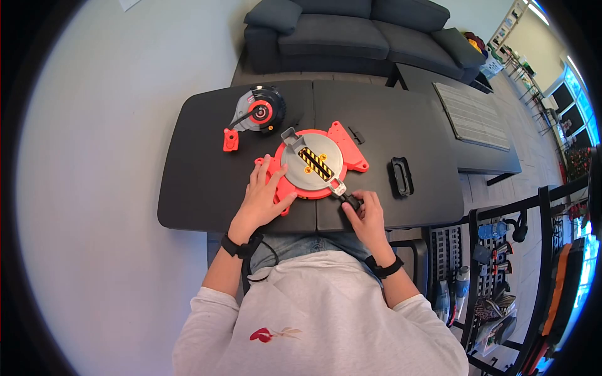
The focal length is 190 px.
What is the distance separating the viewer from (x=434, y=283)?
94.4 cm

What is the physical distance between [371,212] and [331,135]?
0.708 ft

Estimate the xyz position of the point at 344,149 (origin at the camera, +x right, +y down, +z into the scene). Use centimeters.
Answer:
(8.3, -10.4, 46.2)

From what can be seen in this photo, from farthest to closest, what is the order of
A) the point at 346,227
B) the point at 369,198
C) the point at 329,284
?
1. the point at 346,227
2. the point at 369,198
3. the point at 329,284

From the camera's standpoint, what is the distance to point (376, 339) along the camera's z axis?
0.199 metres

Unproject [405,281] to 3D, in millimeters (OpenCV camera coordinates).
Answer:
(208, 196, 353)

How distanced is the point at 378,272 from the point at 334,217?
0.553ft

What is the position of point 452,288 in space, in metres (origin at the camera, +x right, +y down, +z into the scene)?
(0.948, 0.645, 0.908)

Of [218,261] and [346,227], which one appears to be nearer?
[218,261]

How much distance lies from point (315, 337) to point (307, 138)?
16.44 inches

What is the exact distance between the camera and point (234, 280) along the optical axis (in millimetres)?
359

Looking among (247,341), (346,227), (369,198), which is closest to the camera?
(247,341)

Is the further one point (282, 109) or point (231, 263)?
point (282, 109)

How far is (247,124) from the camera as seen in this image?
46.3 cm

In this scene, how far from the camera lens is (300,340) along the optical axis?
8.30 inches

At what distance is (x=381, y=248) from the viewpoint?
14.94 inches

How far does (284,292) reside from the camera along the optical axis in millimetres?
368

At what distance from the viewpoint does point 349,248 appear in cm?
50.4

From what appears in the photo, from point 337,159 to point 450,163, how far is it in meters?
0.395

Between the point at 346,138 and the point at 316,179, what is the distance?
0.135 metres

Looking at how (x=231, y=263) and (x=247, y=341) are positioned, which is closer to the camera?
(x=247, y=341)

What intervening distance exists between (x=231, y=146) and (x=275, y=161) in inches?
5.19

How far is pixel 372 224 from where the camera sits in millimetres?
389
